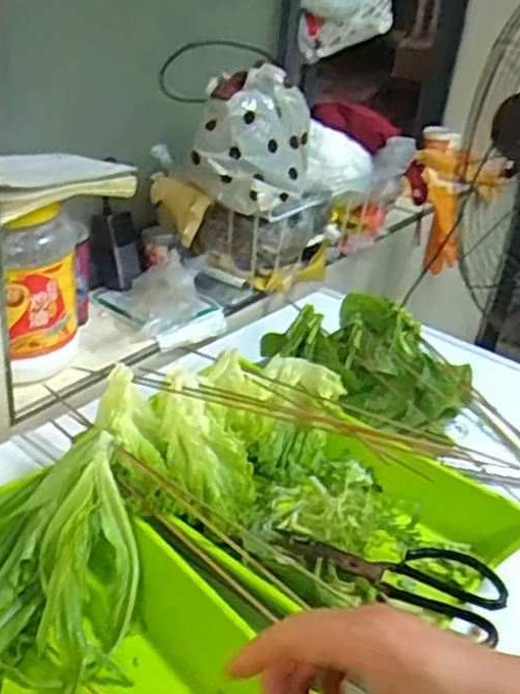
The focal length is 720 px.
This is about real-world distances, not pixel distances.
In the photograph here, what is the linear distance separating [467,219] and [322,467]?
2.191ft

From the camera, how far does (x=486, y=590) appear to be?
2.248 feet

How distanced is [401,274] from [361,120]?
605mm

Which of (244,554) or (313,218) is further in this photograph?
(313,218)

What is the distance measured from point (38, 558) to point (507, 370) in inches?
28.62

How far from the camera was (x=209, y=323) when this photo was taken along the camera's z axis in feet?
3.818

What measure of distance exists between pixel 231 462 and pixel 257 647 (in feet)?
1.190

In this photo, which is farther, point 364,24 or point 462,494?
point 364,24

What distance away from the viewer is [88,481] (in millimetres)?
629

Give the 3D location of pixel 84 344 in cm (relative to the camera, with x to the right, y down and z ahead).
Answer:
(-27.3, -0.4, 111.1)

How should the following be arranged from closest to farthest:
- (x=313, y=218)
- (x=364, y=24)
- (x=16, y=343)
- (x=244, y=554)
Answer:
(x=244, y=554) < (x=16, y=343) < (x=313, y=218) < (x=364, y=24)

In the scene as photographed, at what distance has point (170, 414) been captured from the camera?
0.720m

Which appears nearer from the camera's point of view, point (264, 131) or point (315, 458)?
point (315, 458)

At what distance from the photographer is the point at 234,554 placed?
632mm

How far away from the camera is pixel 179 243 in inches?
47.85

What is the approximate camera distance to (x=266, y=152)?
44.34 inches

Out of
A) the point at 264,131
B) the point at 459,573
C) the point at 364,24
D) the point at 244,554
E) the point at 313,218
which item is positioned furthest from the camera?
the point at 364,24

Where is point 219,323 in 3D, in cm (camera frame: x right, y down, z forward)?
(-6.6, -3.7, 117.0)

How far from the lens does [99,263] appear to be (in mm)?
1364

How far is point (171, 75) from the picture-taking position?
1.179 m

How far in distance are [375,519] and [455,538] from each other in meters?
0.082

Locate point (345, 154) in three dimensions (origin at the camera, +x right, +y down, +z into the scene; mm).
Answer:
(149, -340, 1294)

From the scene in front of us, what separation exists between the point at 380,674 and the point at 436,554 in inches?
14.26
